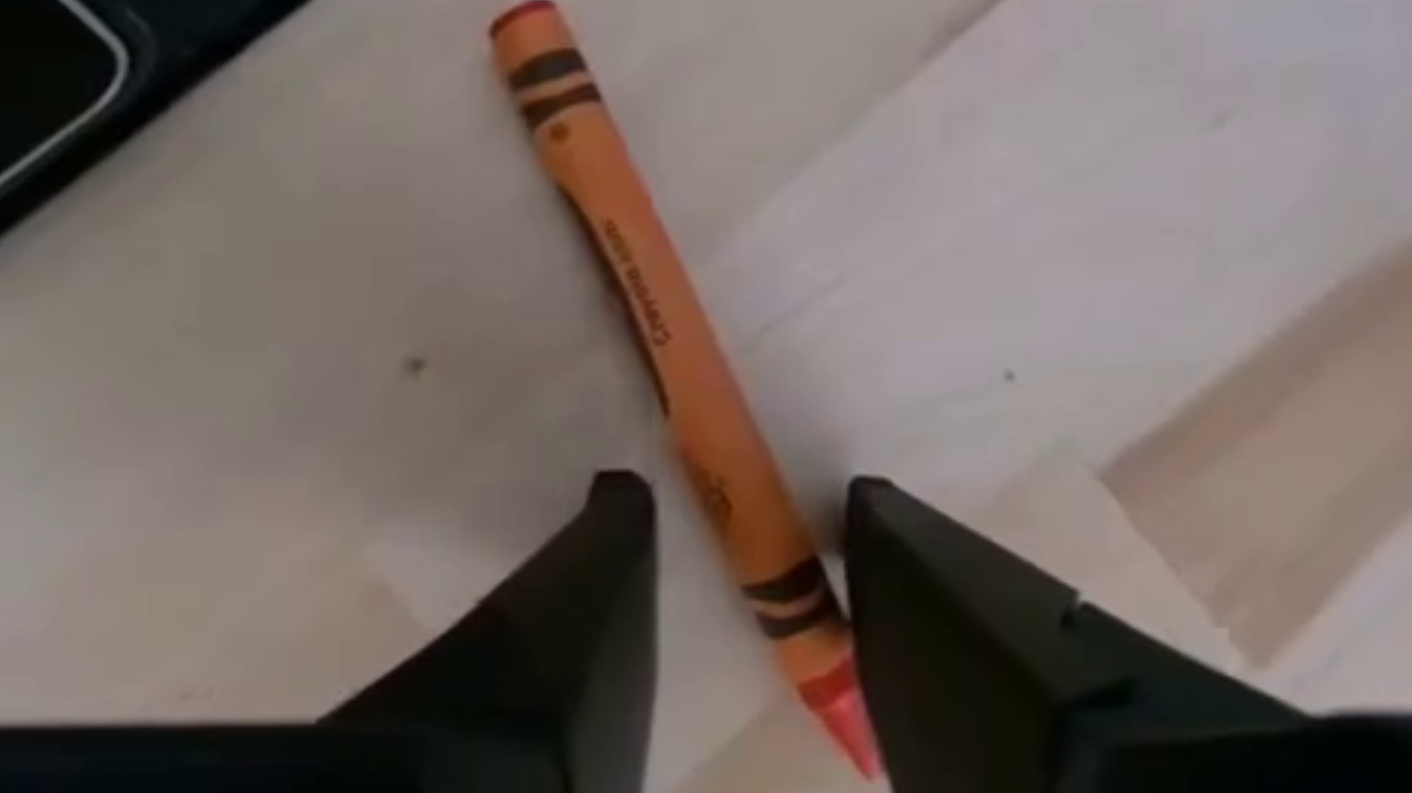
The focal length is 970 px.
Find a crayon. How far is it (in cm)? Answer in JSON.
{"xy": [728, 461], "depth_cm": 10.1}
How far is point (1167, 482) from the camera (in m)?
0.109
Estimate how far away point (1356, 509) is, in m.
0.112
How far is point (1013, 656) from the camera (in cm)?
6.6
